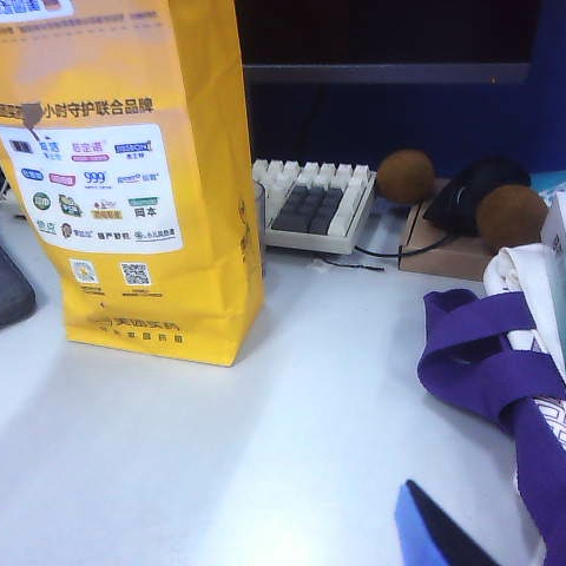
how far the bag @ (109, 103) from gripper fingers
Something like 26.2 centimetres.

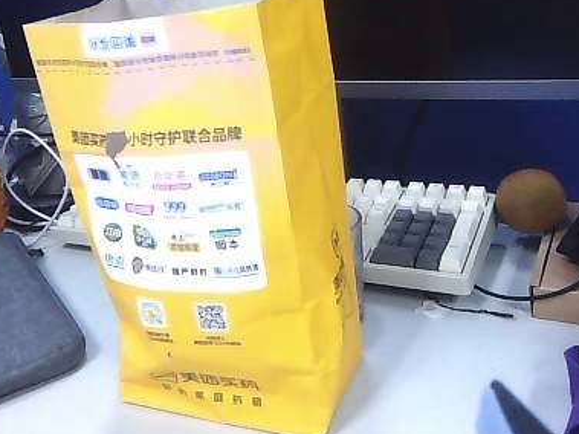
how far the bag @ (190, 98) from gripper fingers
Something like 28.6 centimetres.

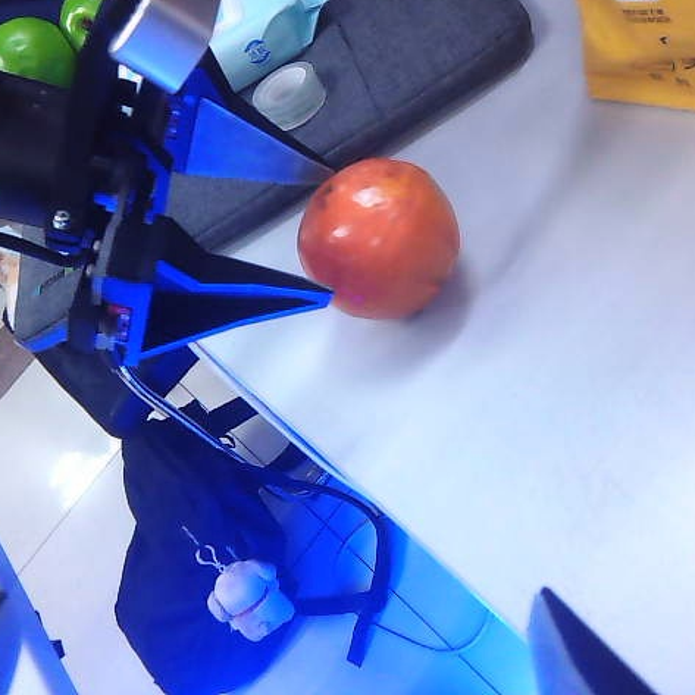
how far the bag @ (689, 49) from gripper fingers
Something like 28.4 centimetres.

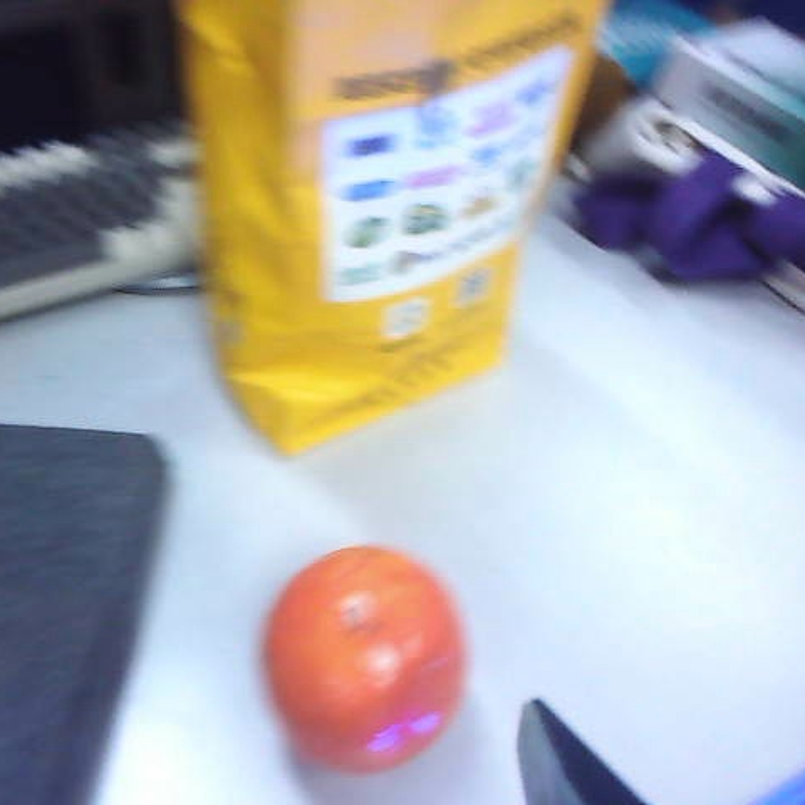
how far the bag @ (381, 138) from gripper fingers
Something like 23.7 centimetres.

